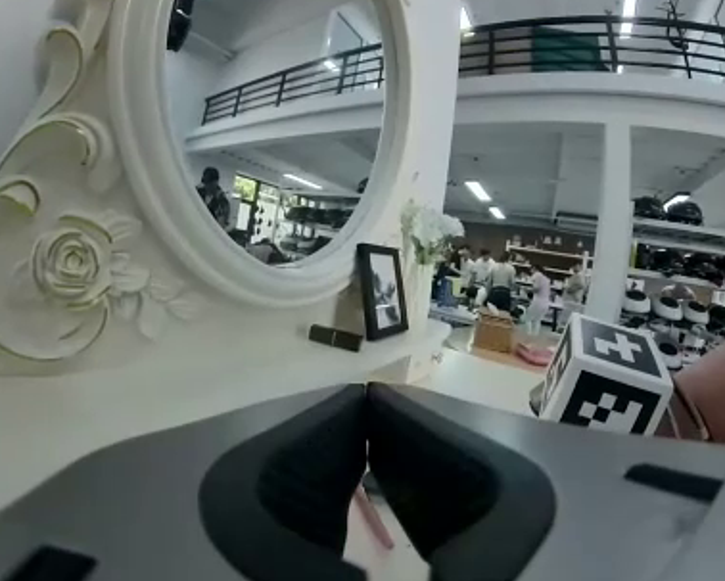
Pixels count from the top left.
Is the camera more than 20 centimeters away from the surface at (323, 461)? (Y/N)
N
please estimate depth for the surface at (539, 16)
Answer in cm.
216.7 centimeters
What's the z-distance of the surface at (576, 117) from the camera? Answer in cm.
200.3 centimeters
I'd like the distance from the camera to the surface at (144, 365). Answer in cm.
23.9 centimeters
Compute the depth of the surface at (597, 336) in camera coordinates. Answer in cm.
15.5 centimeters
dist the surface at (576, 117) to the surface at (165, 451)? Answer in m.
3.224 meters
